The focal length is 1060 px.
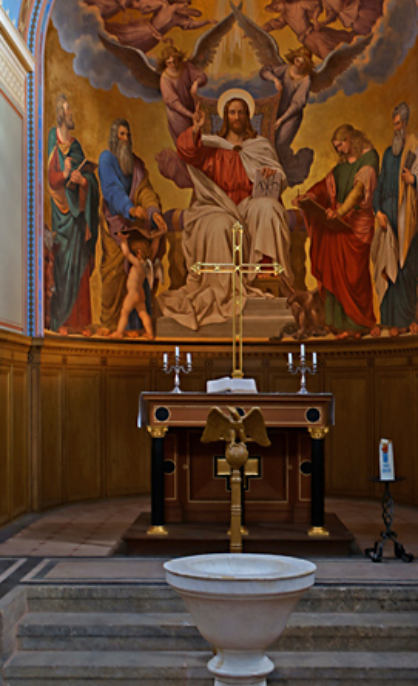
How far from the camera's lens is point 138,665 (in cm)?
694

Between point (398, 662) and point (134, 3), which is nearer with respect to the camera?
point (398, 662)

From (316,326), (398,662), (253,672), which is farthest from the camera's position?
(316,326)

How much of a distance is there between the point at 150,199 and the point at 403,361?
3.89 metres

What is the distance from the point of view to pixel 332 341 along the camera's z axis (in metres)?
13.3

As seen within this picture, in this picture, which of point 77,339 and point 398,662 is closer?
point 398,662

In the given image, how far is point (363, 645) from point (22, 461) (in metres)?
5.43

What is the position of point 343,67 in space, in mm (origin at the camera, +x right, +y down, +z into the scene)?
(1742, -3582, 13442)

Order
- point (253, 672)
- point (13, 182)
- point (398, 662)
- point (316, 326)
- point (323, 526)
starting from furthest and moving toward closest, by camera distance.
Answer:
point (316, 326), point (13, 182), point (323, 526), point (398, 662), point (253, 672)

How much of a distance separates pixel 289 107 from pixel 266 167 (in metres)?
0.85

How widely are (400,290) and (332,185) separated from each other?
1.74m

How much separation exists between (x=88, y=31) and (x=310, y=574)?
1019cm

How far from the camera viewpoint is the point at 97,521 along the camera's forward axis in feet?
36.6

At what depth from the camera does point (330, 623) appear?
23.8ft

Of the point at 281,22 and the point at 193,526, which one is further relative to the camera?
the point at 281,22

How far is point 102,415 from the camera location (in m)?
13.1

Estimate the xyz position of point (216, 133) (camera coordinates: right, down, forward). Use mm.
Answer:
(101, -2780, 13830)

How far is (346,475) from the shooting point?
526 inches

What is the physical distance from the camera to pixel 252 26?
44.5 ft

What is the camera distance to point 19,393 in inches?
455

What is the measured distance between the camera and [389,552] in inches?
353

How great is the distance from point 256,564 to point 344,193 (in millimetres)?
9257

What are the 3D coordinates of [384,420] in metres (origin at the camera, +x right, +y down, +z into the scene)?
(2.16, 0.93, 13.04)
